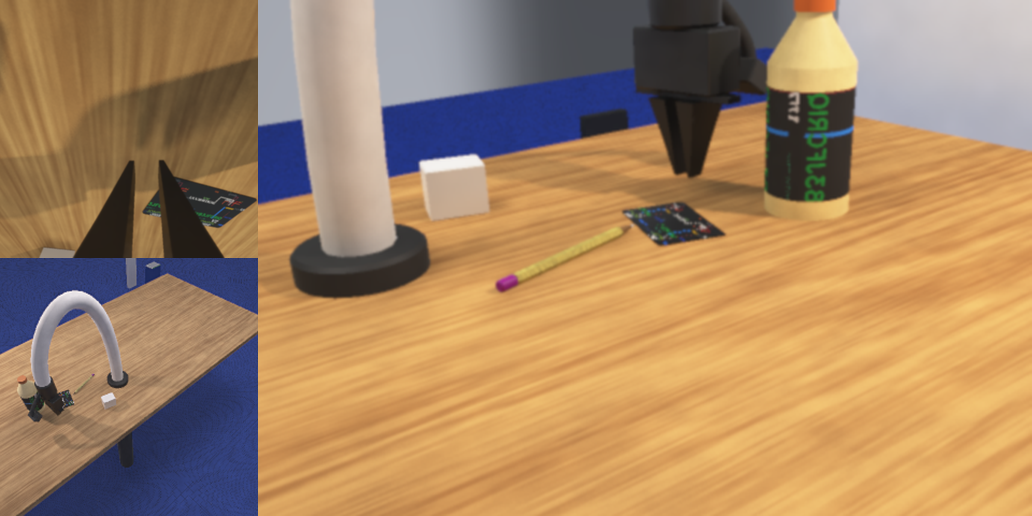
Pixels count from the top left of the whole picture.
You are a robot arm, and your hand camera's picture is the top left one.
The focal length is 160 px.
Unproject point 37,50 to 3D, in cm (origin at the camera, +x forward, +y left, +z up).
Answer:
(7.2, 3.8, 3.3)

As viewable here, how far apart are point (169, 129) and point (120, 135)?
0.029 metres

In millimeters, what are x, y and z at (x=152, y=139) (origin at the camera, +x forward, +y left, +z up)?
(95, -15, -6)

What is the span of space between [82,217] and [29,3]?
6.06 inches

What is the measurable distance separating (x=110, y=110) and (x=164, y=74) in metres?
0.033

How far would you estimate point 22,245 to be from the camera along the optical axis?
184 millimetres

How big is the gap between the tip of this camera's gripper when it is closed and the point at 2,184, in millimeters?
109

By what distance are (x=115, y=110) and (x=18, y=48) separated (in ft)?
0.158

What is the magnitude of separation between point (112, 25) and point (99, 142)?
0.061 meters

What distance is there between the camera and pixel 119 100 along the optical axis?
0.082 metres

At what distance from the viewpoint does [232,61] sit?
0.068m

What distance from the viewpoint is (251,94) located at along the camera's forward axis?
75 mm

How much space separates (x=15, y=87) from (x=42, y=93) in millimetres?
12

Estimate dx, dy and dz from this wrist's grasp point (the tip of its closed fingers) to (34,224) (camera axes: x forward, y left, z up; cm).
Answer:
(6.9, 9.7, -6.7)

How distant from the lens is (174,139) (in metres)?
0.094

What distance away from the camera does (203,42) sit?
65 mm

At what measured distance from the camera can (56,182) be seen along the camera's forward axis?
0.398ft

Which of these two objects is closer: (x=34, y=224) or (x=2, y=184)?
(x=2, y=184)

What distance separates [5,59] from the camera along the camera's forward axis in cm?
7.5

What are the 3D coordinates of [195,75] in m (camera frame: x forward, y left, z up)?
(0.072, -0.032, 0.025)

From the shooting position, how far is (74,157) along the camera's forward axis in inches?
4.19
